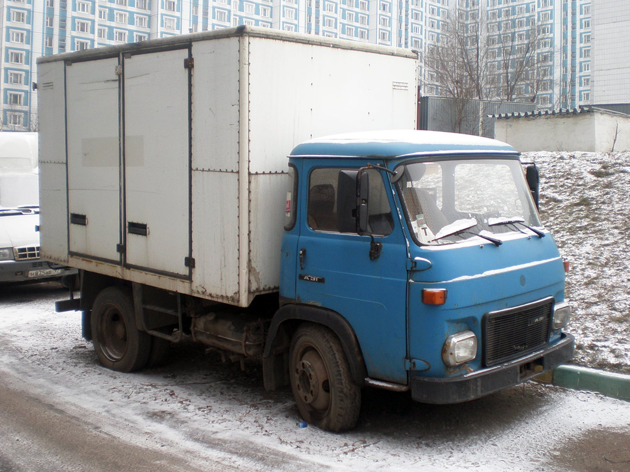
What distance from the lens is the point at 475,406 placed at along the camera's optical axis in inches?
227

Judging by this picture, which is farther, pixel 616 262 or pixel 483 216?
pixel 616 262

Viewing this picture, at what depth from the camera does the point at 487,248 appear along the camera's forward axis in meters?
4.79

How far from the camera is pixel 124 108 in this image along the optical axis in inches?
263

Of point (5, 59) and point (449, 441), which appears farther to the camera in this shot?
point (5, 59)

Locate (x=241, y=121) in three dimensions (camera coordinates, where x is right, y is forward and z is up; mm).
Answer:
(-580, 5419, 903)

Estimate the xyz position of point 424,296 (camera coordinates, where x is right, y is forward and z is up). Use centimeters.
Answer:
(72, 453, -40)

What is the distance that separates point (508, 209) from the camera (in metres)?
5.22

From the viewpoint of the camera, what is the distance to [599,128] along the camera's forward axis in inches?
692

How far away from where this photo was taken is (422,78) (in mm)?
62665

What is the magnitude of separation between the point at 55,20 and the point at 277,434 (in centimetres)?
7412

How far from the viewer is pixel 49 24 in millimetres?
70852

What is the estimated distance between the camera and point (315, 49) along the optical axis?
5845mm

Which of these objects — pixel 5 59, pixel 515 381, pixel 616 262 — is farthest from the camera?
pixel 5 59

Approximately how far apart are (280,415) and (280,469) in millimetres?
1119

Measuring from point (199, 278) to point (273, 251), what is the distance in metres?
0.74

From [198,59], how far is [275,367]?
2.66 metres

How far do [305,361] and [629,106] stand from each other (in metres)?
26.2

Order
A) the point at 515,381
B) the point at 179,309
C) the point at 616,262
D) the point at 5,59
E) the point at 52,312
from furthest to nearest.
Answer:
the point at 5,59 > the point at 52,312 > the point at 616,262 > the point at 179,309 > the point at 515,381

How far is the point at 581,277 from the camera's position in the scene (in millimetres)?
8197

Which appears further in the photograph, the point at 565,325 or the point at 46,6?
the point at 46,6

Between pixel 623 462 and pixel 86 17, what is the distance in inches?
2969

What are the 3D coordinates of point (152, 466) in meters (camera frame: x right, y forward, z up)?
(-1.12, 4.74, -1.58)
